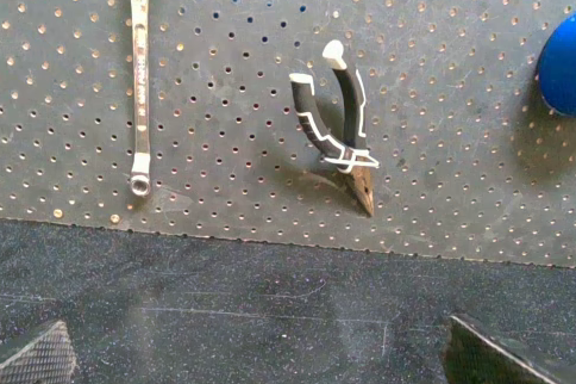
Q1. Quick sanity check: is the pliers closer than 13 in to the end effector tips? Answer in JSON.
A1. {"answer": true}

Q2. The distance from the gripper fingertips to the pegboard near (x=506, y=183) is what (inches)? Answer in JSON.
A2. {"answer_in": 14.3}

